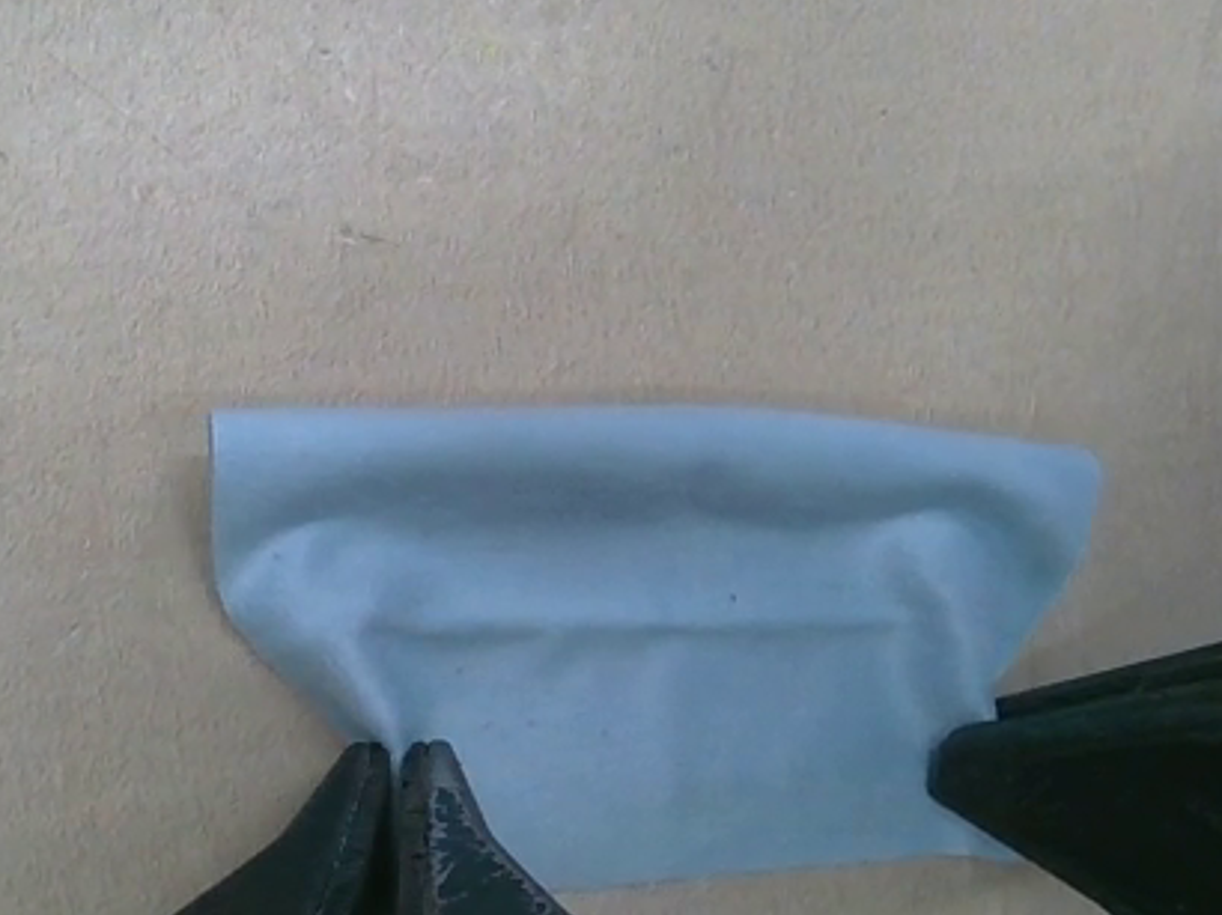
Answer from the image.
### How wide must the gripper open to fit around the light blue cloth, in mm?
67 millimeters

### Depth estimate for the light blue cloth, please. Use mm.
167 millimeters

